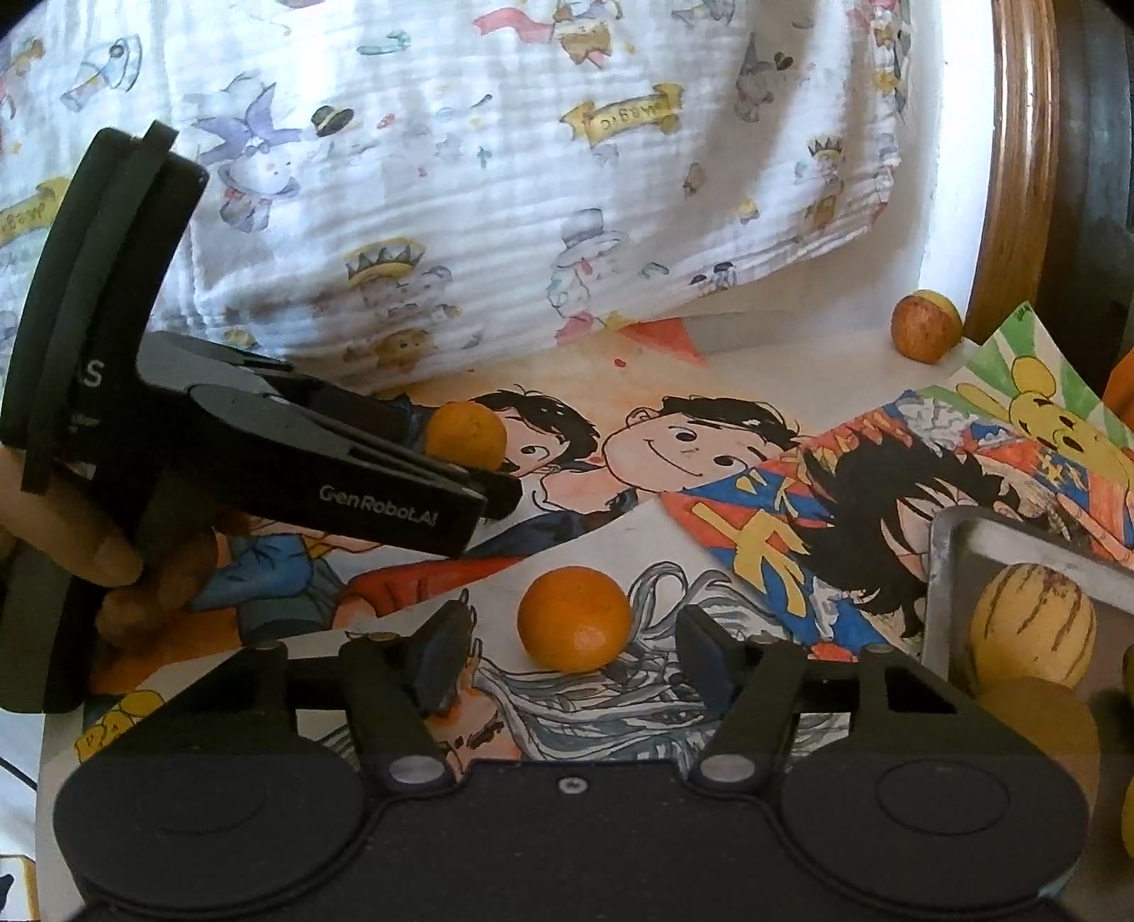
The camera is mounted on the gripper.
1. Compute the depth of the dull orange located at [573, 619] in camera coordinates. Use inches.
5.8 inches
2. To pick up the dull orange located at [573, 619], how wide is it across, in inches?
1.3 inches
3. Calculate the distance from the dull orange located at [573, 619] to the metal tray located at [974, 542]. Use inches.
7.5 inches
